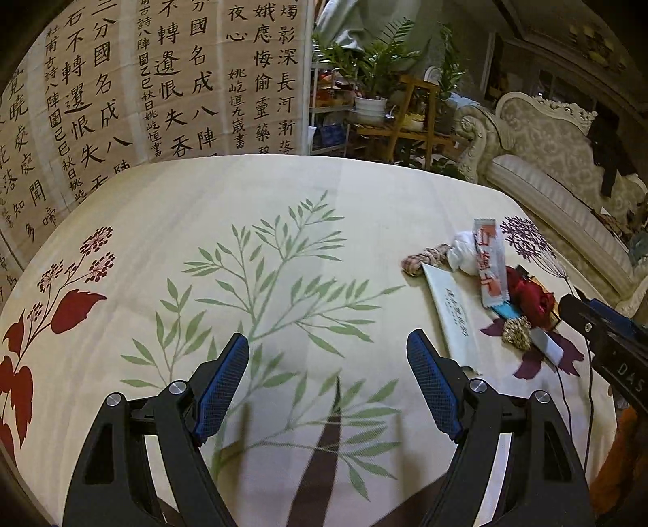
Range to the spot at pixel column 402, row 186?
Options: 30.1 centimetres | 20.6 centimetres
30.1 centimetres
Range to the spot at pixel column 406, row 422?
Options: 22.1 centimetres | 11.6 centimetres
11.6 centimetres
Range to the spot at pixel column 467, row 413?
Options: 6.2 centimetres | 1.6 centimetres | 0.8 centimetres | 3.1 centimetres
6.2 centimetres
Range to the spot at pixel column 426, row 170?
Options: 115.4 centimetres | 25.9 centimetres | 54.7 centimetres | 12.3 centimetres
115.4 centimetres
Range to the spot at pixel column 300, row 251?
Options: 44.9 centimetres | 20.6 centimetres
20.6 centimetres
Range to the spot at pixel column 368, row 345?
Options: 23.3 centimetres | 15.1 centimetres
15.1 centimetres
